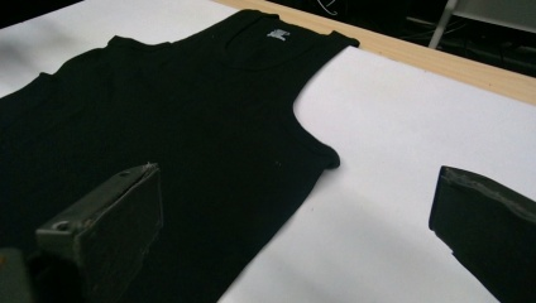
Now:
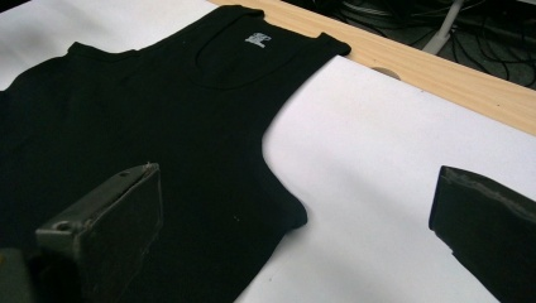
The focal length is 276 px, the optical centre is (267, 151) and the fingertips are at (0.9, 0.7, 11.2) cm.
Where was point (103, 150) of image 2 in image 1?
[150, 117]
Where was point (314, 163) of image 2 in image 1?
[340, 123]
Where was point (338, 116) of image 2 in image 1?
[356, 90]
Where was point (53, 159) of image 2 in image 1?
[105, 124]
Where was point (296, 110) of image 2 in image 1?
[319, 85]
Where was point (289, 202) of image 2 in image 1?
[323, 149]
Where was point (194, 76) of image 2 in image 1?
[225, 61]
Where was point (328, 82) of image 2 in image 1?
[343, 65]
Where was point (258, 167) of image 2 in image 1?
[292, 125]
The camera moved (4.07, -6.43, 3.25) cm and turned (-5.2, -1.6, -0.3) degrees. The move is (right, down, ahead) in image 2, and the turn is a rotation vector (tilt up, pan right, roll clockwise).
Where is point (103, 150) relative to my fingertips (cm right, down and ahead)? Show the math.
Match in image 1: (150, 117)
Lens distortion: small
Corrected for the turn = (150, 117) rotated by (5.2, 1.6, 0.3) degrees = (158, 91)
Disparity in y = 91 - 150 = -59 px
Pixels from centre = 91 - 151 = -60 px
Depth = (focal length * move down - pixels from centre * move ahead) / disparity = (276 * (-6.43) - (-60) * 3.25) / (-59) = (-1774.68 - (-195)) / (-59) = -1579.68 / (-59) = 26.8 cm
Right of the camera ~ -16.1 cm
Down from the camera ~ -0.1 cm
Offset = (right, down, depth) - fingertips = (-16.1, -0.1, 26.8) - (0.9, 0.7, 11.2) = (-17.0, -0.8, 15.6) cm
Between the fingers? no
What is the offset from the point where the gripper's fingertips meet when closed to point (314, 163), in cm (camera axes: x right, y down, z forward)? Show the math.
Match in image 1: (340, 123)
Lens distortion: small
Corrected for the turn = (340, 123) rotated by (5.2, 1.6, 0.3) degrees = (350, 97)
Disparity in y = 97 - 163 = -66 px
Pixels from centre = 97 - 151 = -54 px
Depth = (focal length * move down - pixels from centre * move ahead) / disparity = (276 * (-6.43) - (-54) * 3.25) / (-66) = (-1774.68 - (-175.5)) / (-66) = -1599.18 / (-66) = 24.2 cm
Right of the camera = (x - centre x) * depth / focal length = (314 - 267) * 24.2 / 276 = 4.1 cm
Down from the camera = (y - centre y) * depth / focal length = (163 - 151) * 24.2 / 276 = 1.1 cm
Offset = (right, down, depth) - fingertips = (4.1, 1.1, 24.2) - (0.9, 0.7, 11.2) = (3.2, 0.4, 13.0) cm
Between the fingers? no
